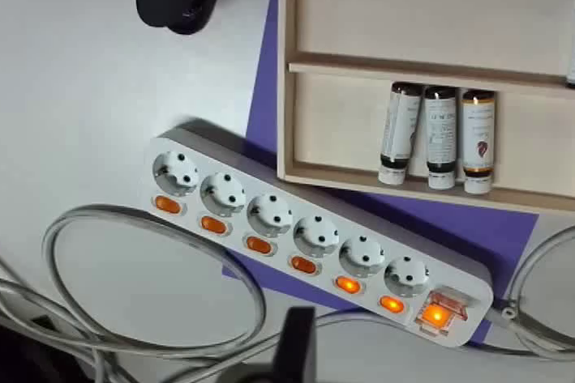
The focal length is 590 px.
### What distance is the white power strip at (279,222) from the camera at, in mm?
About 508 mm from the camera.

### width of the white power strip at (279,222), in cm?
Looks like 7.7 cm.

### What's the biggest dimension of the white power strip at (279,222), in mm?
Roughly 307 mm.

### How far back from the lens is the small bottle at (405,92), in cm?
Depth: 45.2 cm.

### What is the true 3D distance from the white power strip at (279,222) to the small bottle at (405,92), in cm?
approx 15.2 cm

